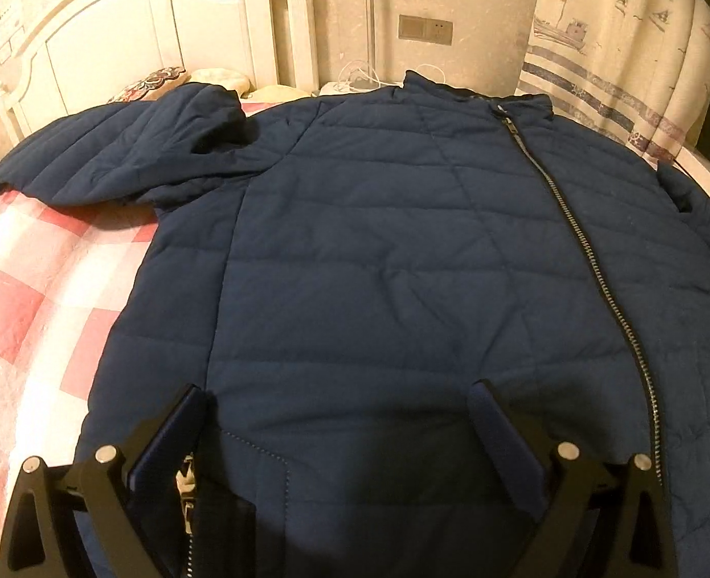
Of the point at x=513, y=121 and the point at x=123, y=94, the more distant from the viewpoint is the point at x=123, y=94.
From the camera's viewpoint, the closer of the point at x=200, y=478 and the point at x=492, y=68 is the point at x=200, y=478.
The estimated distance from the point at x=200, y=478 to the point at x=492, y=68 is 48 inches.
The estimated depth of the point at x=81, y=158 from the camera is 7 inches.
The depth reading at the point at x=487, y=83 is 34 inches.
